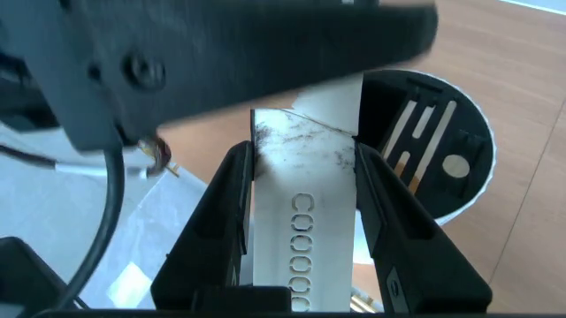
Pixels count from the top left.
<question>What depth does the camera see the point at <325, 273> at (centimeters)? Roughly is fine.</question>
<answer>Around 13 centimeters.</answer>
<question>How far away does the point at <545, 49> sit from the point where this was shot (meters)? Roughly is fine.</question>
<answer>About 0.51 meters from the camera.</answer>
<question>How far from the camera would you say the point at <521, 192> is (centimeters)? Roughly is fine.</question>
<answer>Depth: 41 centimeters.</answer>
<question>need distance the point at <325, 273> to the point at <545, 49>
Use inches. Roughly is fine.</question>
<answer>About 25 inches, straight-line.</answer>
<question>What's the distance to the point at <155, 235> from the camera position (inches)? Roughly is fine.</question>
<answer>I'd estimate 55 inches.</answer>
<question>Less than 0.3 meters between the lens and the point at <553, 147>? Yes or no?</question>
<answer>No</answer>
